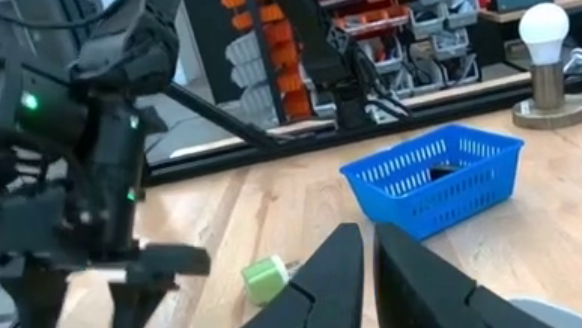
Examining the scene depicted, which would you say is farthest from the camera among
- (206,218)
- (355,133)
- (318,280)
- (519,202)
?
(355,133)

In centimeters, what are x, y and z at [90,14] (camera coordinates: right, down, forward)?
(-29.1, -21.9, 71.9)

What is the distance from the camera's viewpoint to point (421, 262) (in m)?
0.081

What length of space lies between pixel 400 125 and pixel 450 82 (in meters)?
1.628

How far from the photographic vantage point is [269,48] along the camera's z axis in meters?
2.615

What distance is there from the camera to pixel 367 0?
221.3cm

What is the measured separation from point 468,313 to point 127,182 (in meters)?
0.335

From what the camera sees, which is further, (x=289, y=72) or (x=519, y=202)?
(x=289, y=72)

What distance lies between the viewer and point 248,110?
286.6 centimetres

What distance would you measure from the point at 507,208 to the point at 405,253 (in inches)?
16.46

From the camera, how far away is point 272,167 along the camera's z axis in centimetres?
73.4

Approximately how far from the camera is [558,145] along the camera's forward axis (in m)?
0.553

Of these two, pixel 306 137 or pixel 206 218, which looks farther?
pixel 306 137

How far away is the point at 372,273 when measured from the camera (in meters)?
0.408

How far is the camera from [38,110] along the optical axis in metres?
0.339

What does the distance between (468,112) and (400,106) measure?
4.07 inches

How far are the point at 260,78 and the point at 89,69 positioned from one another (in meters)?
2.389

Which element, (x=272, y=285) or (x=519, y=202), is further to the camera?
(x=519, y=202)

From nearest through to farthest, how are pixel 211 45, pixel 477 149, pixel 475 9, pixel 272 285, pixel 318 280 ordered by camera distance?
pixel 318 280 → pixel 272 285 → pixel 477 149 → pixel 475 9 → pixel 211 45

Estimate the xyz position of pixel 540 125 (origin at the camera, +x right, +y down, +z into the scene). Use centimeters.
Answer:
(32.5, -5.0, 61.1)

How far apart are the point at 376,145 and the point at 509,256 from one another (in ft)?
1.133

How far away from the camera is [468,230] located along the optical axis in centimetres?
44.0

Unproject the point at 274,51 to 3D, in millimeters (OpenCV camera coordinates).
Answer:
(-85, -602, 2612)
